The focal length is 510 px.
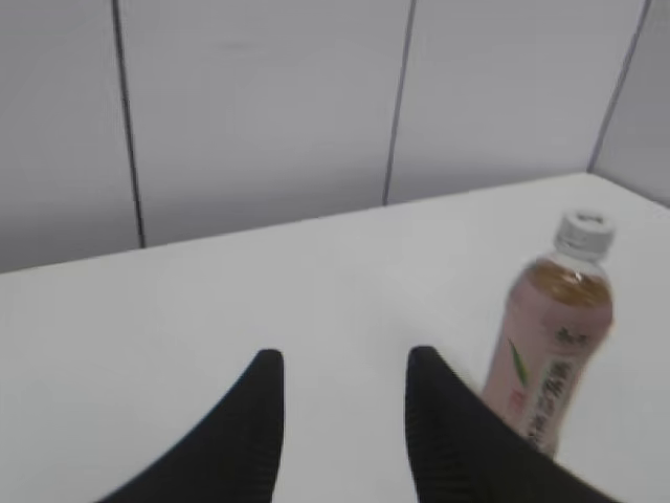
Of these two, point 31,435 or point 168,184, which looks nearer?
point 31,435

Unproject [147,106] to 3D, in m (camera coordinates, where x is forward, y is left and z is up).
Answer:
(0.510, 0.188, 0.129)

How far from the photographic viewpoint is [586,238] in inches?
10.81

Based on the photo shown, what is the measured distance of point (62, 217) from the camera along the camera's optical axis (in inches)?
20.89

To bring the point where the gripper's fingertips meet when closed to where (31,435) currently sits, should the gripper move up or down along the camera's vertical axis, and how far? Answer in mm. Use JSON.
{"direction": "down", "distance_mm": 87}

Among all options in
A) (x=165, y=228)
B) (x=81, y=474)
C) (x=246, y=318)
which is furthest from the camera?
(x=165, y=228)

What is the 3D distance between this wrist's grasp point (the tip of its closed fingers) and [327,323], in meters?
0.31

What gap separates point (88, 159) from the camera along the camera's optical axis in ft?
1.69

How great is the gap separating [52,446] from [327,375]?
0.580ft

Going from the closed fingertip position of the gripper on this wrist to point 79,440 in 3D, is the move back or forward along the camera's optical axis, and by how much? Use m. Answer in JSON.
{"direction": "forward", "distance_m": 0.192}

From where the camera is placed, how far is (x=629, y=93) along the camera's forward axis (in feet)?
2.57

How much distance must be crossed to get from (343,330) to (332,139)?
0.916 ft

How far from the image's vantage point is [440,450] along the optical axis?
8.9cm

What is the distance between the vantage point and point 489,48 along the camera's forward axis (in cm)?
64.7

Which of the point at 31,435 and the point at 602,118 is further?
the point at 602,118

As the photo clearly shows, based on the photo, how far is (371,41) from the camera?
0.58 metres

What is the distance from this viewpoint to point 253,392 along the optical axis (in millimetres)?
95

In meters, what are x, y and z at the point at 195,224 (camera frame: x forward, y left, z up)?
(0.595, 0.165, 0.014)

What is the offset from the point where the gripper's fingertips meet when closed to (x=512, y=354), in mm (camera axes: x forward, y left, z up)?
(188, -102, -38)

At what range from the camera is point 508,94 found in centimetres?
69.7

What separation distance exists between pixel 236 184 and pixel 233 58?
0.14 m

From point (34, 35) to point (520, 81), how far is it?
1.853 feet

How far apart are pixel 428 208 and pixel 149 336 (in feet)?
1.20

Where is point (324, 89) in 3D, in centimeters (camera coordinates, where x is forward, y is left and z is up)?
(58.4, 1.6, 16.7)

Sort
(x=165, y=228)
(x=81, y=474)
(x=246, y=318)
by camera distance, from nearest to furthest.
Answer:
(x=81, y=474)
(x=246, y=318)
(x=165, y=228)

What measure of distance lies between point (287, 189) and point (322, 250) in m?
0.13

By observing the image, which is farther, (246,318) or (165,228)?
(165,228)
